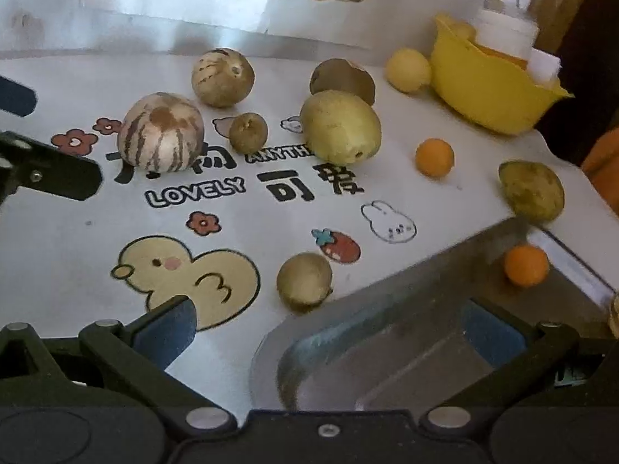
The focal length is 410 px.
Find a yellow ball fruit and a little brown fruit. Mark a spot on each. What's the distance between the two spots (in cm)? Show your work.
Yellow ball fruit: at (409, 71), depth ≈ 48.8 cm
Little brown fruit: at (249, 133), depth ≈ 27.1 cm
Offset in the image plane ≈ 19.0 cm
Depth offset = 48.8 − 27.1 = 21.7 cm
Total distance = √(offset in the image plane² + depth offset²) = √(19.0² + 21.7²) = 28.8 cm
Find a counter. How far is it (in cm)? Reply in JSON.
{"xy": [21, 278], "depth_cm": 14.7}
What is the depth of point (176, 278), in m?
0.185
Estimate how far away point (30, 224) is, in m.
0.170
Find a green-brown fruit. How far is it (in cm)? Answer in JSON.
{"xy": [532, 191], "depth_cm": 34.0}
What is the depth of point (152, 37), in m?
0.347
